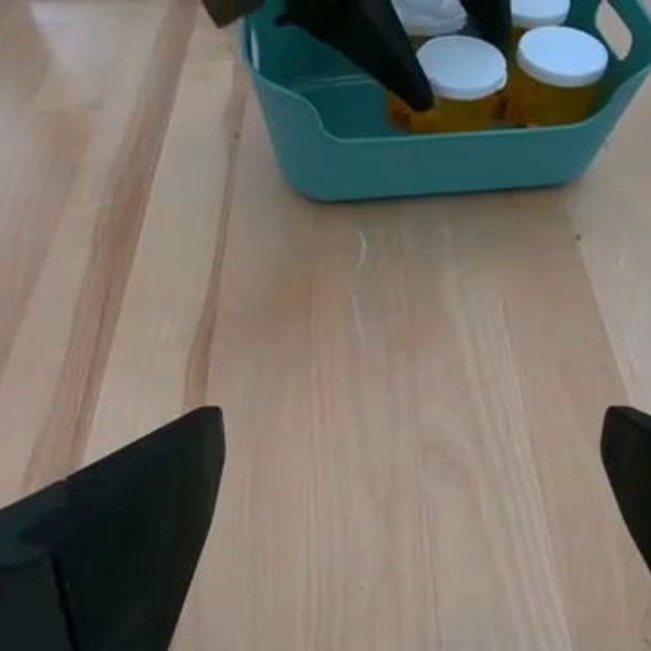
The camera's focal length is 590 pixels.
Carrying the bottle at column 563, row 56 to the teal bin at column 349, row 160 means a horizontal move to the left in the frame.
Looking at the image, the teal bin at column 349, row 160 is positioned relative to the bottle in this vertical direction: down.
